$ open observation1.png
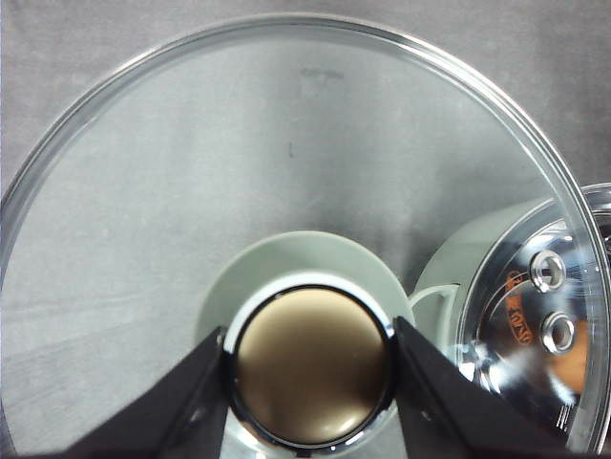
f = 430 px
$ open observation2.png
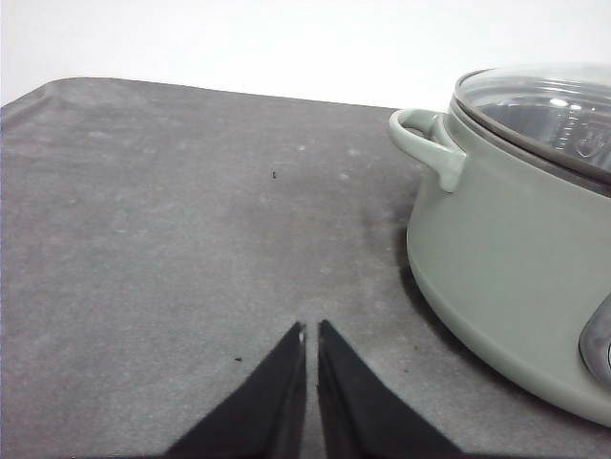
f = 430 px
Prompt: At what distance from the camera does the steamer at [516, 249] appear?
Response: 214 mm

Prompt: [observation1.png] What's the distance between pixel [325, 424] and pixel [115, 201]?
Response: 378 mm

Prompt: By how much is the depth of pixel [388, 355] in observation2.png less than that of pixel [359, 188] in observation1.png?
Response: 158 mm

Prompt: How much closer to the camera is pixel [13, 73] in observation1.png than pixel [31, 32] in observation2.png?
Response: 211 mm

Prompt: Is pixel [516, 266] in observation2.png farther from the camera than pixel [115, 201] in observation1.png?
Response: No

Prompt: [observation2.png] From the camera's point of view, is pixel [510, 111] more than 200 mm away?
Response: Yes

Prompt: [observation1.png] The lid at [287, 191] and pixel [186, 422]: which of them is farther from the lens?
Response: The lid at [287, 191]

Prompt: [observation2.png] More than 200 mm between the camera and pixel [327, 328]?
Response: No

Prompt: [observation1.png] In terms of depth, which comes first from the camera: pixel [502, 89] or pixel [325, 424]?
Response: Pixel [325, 424]

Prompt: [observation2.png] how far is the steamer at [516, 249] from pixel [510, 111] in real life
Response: 164 mm

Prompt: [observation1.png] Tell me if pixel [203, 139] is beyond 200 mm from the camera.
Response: Yes

